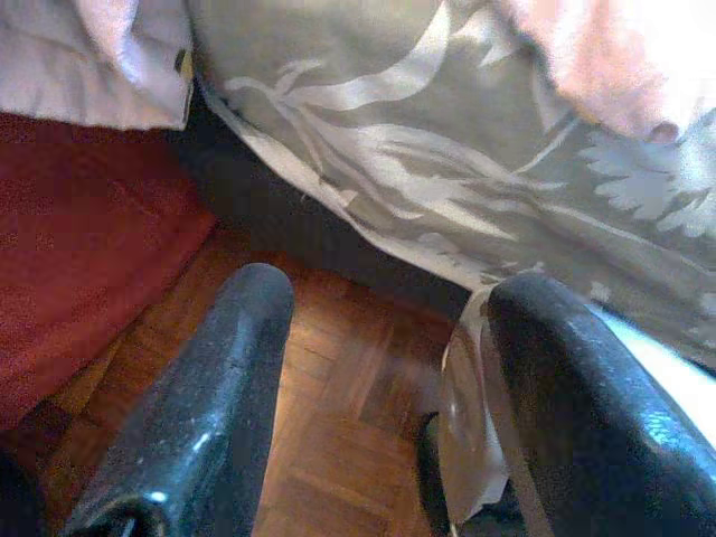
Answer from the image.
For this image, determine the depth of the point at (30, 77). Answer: About 257 mm from the camera.
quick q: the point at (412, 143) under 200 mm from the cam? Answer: No.
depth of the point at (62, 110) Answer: The depth is 273 mm.
